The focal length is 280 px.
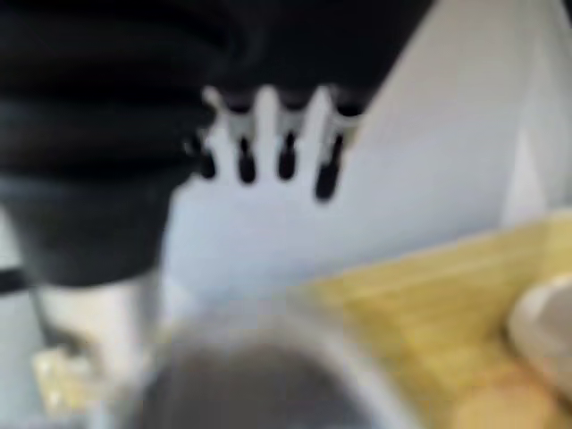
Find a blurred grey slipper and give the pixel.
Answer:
[258,384]

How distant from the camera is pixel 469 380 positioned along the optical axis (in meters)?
0.20

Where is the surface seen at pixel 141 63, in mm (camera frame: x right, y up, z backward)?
(-22, 28, -48)

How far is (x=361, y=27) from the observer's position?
61 millimetres

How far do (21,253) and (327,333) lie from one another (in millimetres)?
130

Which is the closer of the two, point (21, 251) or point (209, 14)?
point (209, 14)

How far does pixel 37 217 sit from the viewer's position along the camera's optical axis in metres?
0.06

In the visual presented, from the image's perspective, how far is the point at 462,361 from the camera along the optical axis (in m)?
0.20

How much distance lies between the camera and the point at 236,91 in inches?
2.83

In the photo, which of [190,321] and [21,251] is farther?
[190,321]

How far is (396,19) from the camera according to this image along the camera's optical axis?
0.199 ft

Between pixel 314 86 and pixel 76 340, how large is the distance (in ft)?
0.35

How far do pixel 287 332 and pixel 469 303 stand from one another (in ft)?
0.48

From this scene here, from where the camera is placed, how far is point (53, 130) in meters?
0.05

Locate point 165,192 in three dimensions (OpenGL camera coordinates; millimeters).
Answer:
(-27, 9, -72)

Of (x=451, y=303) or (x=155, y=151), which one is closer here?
(x=155, y=151)

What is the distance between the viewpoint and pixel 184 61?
51 mm

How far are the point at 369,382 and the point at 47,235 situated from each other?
0.496ft
